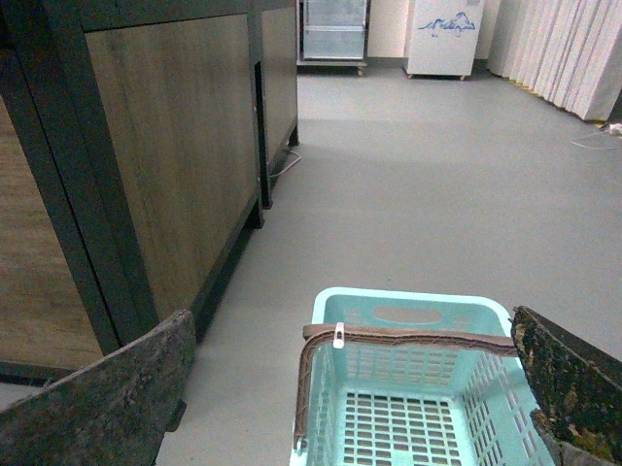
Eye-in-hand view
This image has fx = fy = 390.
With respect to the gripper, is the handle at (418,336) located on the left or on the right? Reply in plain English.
To center on the handle at (418,336), the arm must translate right.
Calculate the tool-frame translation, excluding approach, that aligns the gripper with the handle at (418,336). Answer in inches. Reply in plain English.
The in-plane displacement from the gripper axis to the handle at (418,336) amounts to 3.8 in right and 8.1 in down.
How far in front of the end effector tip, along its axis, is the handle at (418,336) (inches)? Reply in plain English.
Depth-wise, along the approach, the handle at (418,336) lies in front of the fingers by 8.0 in.
